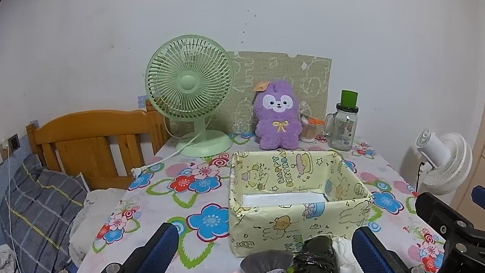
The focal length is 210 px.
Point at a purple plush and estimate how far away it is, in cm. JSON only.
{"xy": [278, 120], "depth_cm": 59.0}
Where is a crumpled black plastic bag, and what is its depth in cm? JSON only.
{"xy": [313, 271], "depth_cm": 20.6}
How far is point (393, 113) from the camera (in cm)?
72.4
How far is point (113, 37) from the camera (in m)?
0.501
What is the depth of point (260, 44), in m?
0.590
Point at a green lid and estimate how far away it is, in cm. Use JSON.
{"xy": [349, 98], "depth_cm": 56.3}
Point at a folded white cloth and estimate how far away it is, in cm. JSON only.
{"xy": [350, 271], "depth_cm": 21.0}
